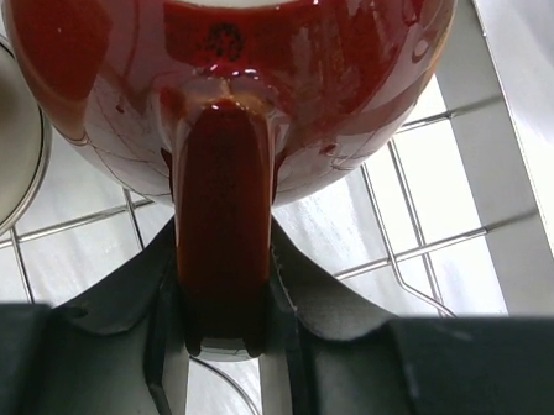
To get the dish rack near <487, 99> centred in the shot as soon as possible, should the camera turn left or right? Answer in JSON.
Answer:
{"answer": "right"}
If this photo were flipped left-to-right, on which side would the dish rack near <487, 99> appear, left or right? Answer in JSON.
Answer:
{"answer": "left"}
